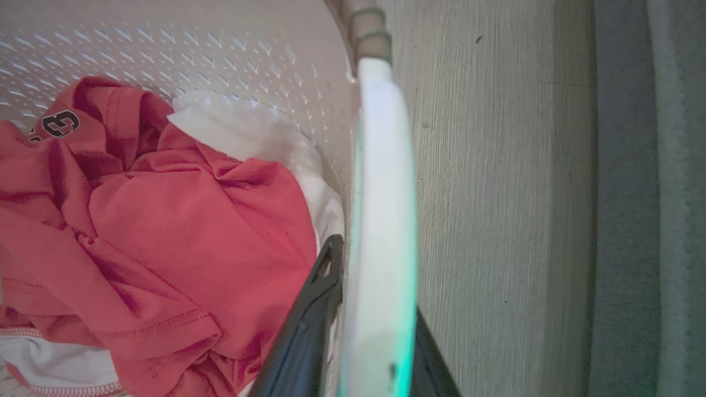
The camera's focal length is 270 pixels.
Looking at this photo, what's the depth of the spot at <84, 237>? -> 145 millimeters
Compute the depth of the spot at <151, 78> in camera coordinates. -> 163 millimeters
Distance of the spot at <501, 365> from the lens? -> 201 millimeters
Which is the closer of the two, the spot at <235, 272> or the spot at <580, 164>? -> the spot at <235, 272>
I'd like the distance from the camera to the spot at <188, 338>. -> 136 millimeters
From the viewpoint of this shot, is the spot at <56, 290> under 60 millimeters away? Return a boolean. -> false
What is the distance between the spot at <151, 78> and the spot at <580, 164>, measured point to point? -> 318 millimeters
